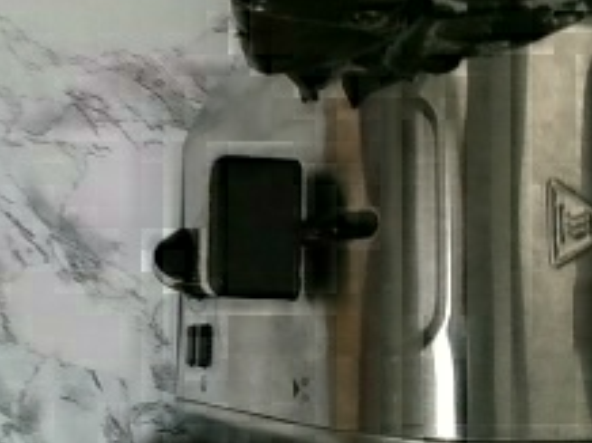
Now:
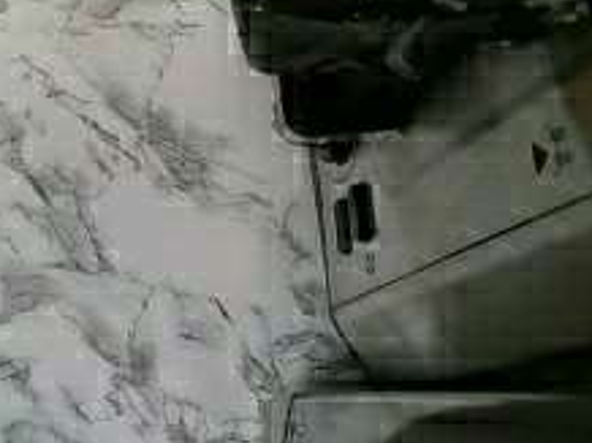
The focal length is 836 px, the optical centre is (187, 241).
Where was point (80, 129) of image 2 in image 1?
[4, 224]
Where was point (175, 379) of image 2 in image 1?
[51, 430]
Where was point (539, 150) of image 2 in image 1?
[296, 384]
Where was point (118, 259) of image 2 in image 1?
[20, 332]
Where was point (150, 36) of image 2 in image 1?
[70, 154]
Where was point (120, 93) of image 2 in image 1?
[40, 198]
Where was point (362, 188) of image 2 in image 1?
[207, 329]
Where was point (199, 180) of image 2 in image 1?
[92, 275]
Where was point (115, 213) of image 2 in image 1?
[23, 296]
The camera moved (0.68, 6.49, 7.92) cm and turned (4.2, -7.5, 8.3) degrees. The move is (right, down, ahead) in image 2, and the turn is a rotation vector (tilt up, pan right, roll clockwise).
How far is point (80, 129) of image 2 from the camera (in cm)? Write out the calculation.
In image 1: (4, 224)
Lens distortion: small
Without the rotation = (4, 224) rotated by (-4.2, 7.5, -8.3) degrees = (119, 303)
Parallax in y = 303 - 129 = 174 px
Pixels from centre = 303 - 241 = 62 px
Depth = (focal length * move down - pixels from centre * move ahead) / parallax = (836 * 6.49 - 62 * 7.92) / 174 = (5425.64 - 491.04) / 174 = 4934.6 / 174 = 28.4 cm
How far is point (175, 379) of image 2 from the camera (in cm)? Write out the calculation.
In image 1: (51, 430)
Lens distortion: small
Without the rotation = (51, 430) rotated by (-4.2, 7.5, -8.3) degrees = (193, 503)
Parallax in y = 503 - 379 = 124 px
Pixels from centre = 503 - 241 = 262 px
Depth = (focal length * move down - pixels from centre * move ahead) / parallax = (836 * 6.49 - 262 * 7.92) / 124 = (5425.64 - 2075.04) / 124 = 3350.6 / 124 = 27.0 cm
